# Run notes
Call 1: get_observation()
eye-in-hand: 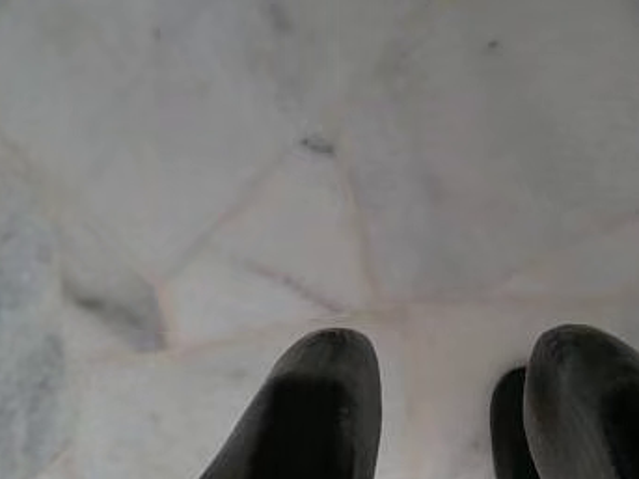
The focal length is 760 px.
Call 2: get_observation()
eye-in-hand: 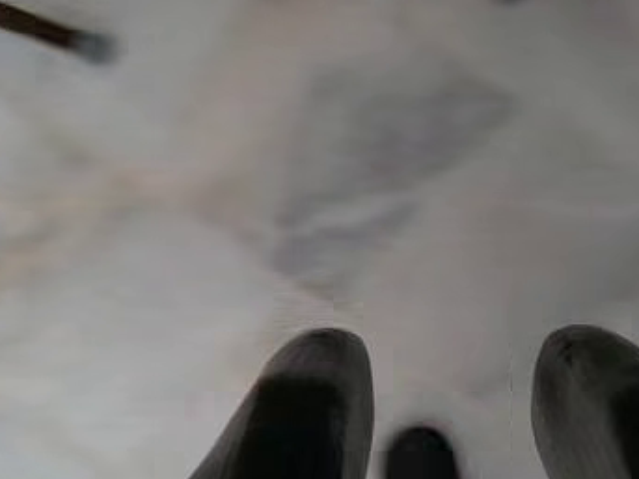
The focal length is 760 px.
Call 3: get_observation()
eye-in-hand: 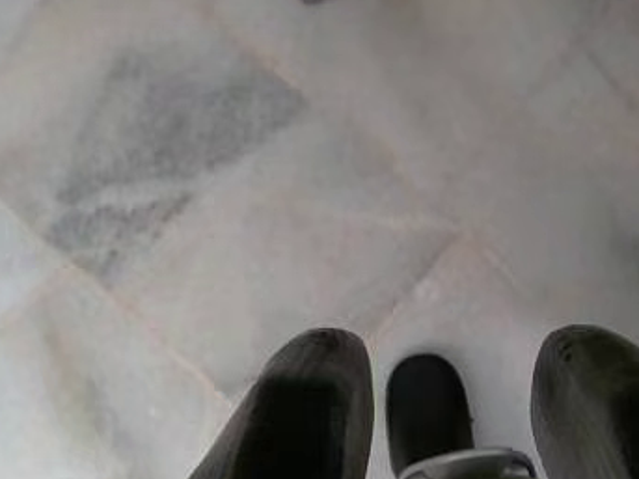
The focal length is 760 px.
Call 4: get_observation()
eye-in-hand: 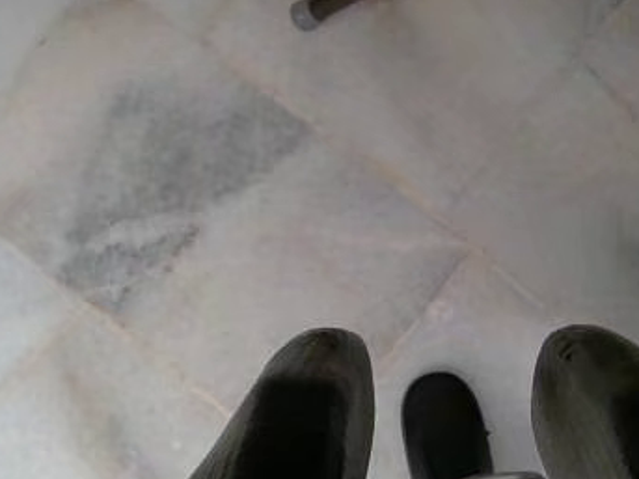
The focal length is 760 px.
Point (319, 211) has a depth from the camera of 27.6 inches.
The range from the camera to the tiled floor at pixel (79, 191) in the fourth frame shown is 29.0 inches.
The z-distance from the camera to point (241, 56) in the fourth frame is 28.8 inches.
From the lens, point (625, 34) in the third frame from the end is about 28.8 inches away.
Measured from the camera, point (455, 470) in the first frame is 25.6 inches away.
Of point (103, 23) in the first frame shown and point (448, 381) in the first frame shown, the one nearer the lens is point (448, 381) in the first frame shown.
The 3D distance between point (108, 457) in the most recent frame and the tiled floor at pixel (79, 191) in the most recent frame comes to 9.7 inches.
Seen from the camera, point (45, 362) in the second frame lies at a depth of 28.7 inches.
